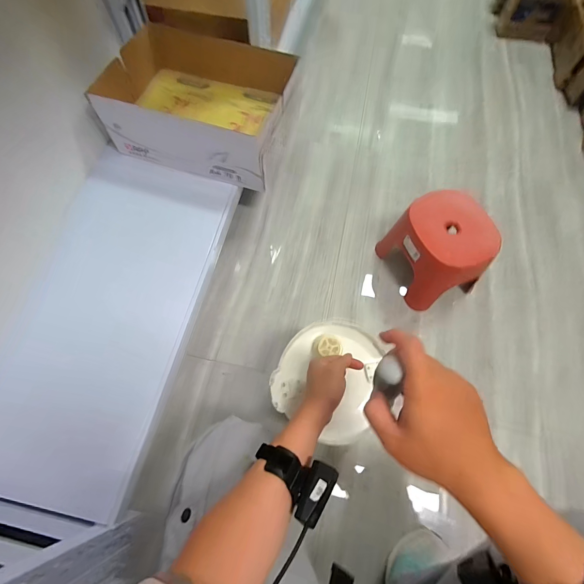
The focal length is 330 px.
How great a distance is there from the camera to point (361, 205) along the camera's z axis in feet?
3.405

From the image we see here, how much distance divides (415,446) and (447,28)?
1.978 metres

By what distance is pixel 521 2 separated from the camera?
143.0cm

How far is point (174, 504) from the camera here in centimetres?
47.2

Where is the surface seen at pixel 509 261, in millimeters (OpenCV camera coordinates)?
(644, -90, 967)

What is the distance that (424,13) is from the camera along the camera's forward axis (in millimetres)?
1561

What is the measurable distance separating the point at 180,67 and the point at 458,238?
90.6 centimetres

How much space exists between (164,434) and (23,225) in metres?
0.565

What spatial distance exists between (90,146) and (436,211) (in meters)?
0.910

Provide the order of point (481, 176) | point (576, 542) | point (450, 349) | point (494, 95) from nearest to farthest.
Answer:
point (576, 542) → point (450, 349) → point (481, 176) → point (494, 95)

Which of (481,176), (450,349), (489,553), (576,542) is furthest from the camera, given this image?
(481,176)

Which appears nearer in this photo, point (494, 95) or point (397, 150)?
point (397, 150)

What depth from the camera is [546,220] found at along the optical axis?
106.0 centimetres

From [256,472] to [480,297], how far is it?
792 millimetres

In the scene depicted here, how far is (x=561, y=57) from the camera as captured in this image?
137.1 centimetres

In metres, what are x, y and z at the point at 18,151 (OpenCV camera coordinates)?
(-0.568, -0.292, 0.676)

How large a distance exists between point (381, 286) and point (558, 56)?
138.7cm

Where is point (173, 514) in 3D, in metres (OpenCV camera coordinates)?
(-0.168, 0.313, 0.460)

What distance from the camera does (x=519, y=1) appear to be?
143.5 centimetres

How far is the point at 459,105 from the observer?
1.263 meters

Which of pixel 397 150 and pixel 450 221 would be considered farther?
pixel 397 150

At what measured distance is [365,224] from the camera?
100.9 cm

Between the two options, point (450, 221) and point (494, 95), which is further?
point (494, 95)
